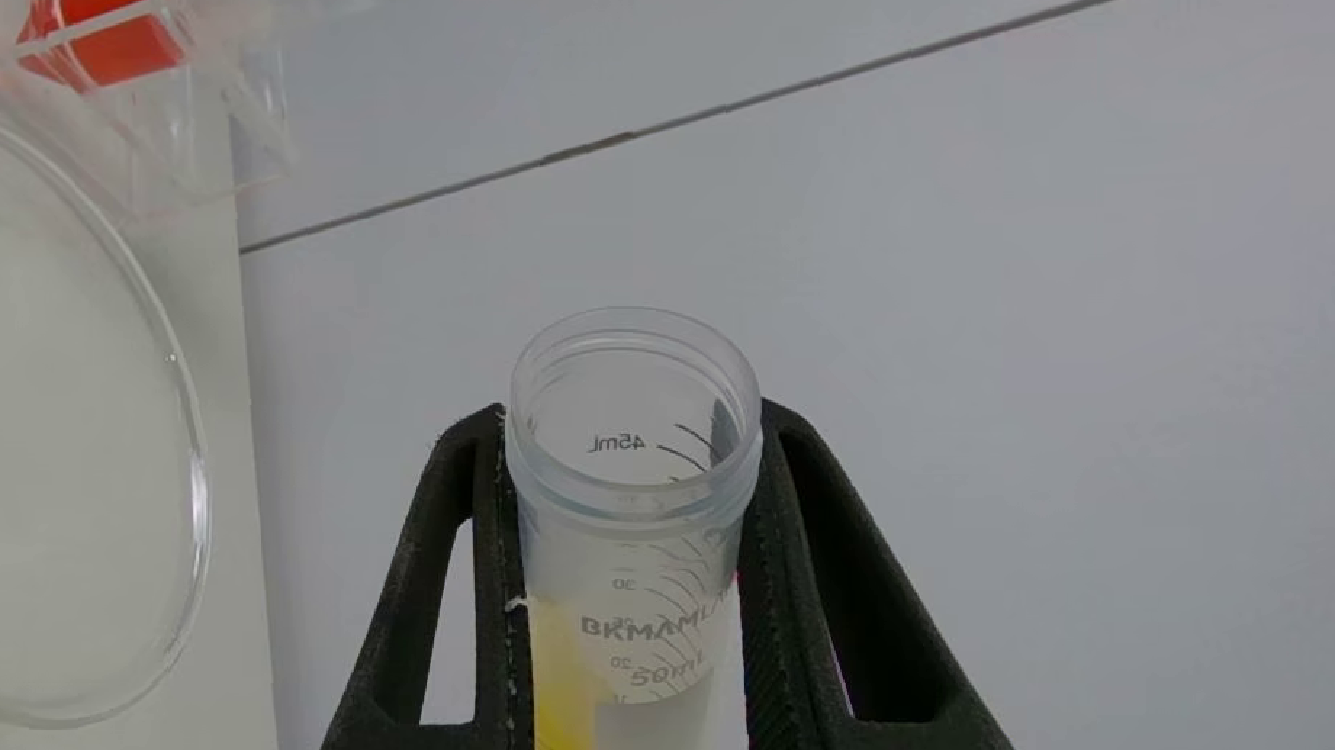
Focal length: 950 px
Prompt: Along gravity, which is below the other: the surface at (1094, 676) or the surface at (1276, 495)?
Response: the surface at (1094, 676)

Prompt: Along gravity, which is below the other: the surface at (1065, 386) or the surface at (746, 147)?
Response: the surface at (746, 147)

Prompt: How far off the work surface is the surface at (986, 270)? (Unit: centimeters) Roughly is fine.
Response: 32 cm

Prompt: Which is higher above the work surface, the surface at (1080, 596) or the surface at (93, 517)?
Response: the surface at (1080, 596)

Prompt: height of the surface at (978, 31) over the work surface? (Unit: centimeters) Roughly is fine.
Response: 35 cm

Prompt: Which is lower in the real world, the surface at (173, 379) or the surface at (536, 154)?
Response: the surface at (173, 379)

